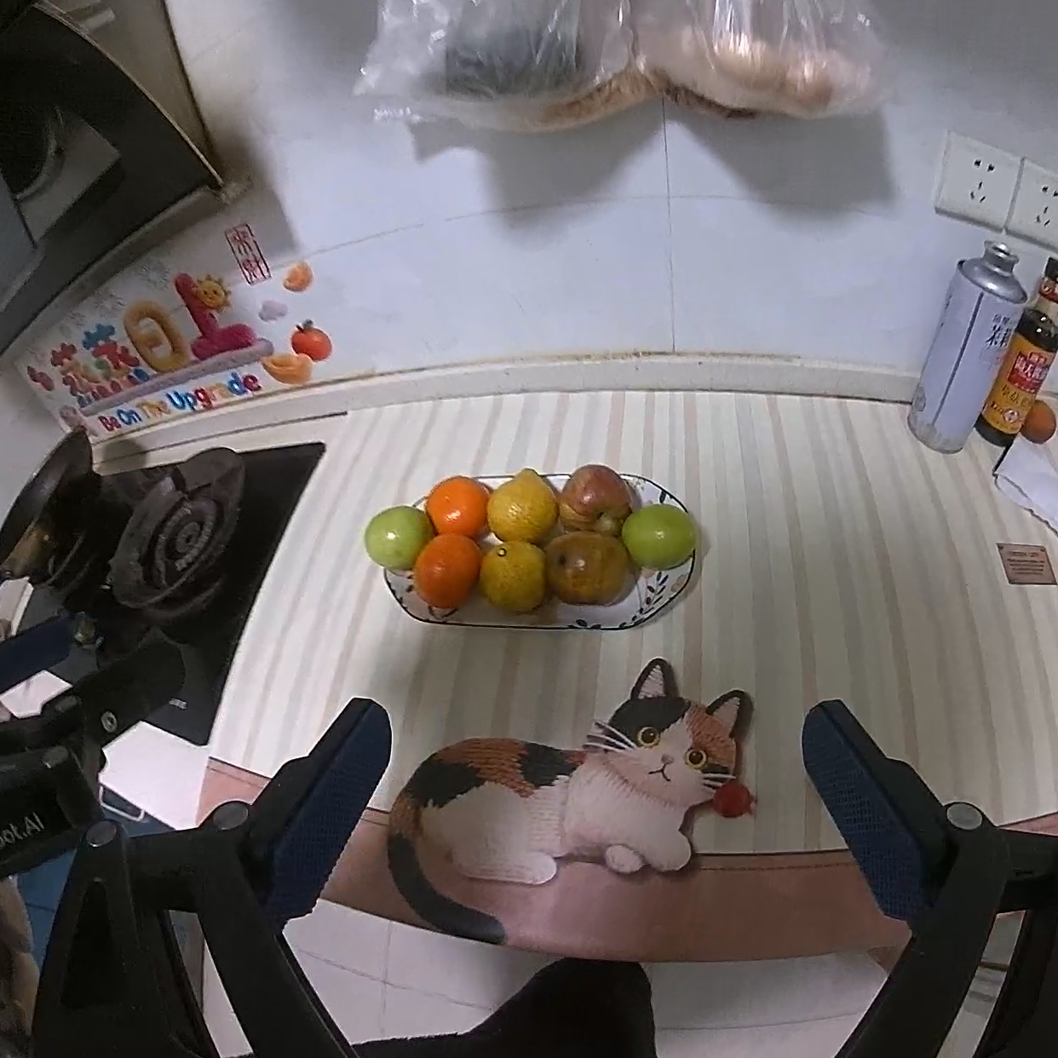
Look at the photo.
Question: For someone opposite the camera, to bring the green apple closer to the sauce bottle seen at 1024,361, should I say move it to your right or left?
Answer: left

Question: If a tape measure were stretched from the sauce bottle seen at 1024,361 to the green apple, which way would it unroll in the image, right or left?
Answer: left

